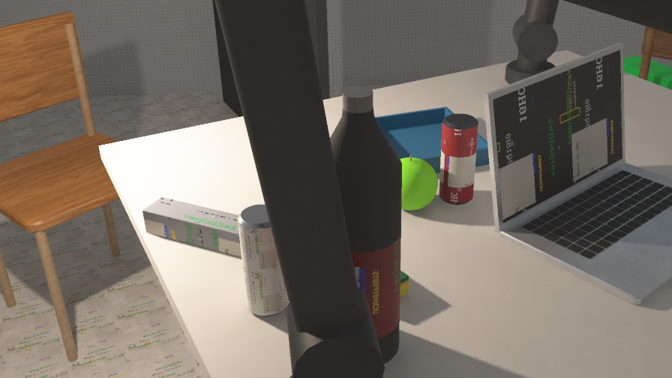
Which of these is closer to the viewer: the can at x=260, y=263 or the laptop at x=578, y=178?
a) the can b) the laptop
a
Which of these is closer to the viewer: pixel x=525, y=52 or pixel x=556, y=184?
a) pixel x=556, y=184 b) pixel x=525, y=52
a
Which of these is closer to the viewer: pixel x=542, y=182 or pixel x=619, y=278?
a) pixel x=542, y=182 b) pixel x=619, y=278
b
